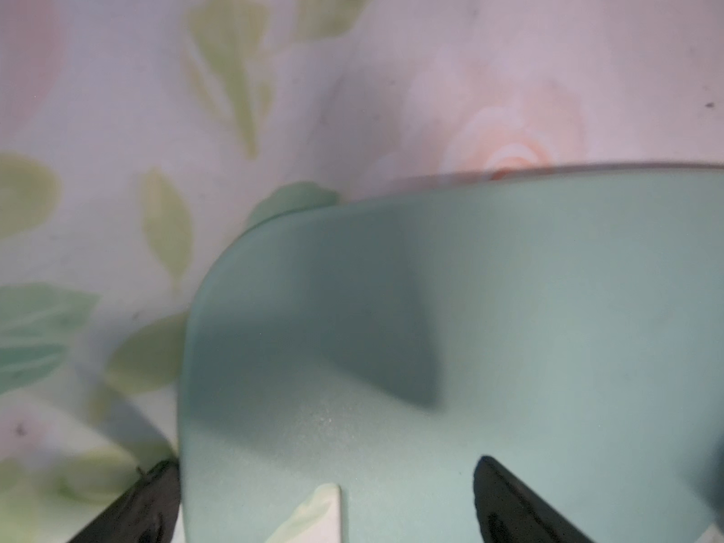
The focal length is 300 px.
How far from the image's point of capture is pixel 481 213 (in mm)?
104

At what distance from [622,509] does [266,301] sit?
0.218 meters

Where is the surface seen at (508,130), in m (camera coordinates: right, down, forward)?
(0.044, -0.041, 0.101)

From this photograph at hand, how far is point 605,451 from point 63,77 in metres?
0.238

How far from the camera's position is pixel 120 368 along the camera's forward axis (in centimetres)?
7.5

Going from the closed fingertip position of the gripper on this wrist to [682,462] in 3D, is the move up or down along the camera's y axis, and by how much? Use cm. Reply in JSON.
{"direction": "down", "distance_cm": 4.6}

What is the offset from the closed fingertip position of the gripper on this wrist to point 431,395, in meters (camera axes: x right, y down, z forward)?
(0.035, -0.010, 0.018)

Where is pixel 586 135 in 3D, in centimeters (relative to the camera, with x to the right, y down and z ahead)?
(7.4, -4.3, 11.1)

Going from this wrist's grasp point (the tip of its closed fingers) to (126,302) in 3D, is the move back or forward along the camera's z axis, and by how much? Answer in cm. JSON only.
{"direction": "back", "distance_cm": 2.2}

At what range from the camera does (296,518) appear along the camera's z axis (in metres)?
0.104

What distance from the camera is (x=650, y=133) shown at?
0.397 feet

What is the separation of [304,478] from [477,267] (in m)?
0.090

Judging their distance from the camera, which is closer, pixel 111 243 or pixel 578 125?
pixel 111 243

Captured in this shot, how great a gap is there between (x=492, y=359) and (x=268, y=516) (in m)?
0.096

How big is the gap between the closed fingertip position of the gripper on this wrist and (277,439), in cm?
1.7

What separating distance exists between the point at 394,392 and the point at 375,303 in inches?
1.24

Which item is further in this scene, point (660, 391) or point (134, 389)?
point (660, 391)

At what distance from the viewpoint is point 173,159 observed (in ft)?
0.225

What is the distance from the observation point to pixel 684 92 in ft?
0.400

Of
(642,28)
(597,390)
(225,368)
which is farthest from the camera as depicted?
(597,390)

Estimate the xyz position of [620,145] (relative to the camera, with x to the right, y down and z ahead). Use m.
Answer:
(0.089, -0.041, 0.118)

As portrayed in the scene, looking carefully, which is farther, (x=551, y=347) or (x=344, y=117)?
(x=551, y=347)

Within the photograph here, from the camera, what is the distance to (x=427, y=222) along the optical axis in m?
0.098

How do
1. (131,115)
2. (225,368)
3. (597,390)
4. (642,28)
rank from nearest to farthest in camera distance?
1. (131,115)
2. (225,368)
3. (642,28)
4. (597,390)

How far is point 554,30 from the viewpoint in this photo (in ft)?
0.318

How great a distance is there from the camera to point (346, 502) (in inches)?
4.35
